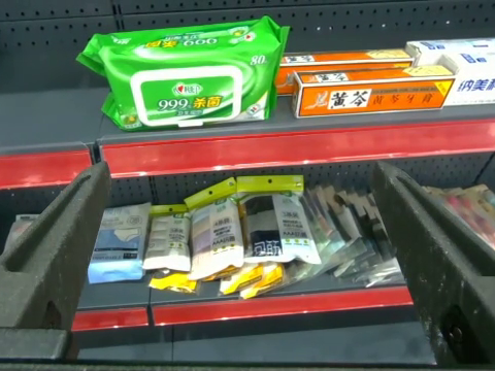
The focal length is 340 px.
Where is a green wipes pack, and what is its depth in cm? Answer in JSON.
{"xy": [189, 73], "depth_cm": 34.1}
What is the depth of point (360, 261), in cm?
71.9
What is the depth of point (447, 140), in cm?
42.5
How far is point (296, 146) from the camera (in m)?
0.404
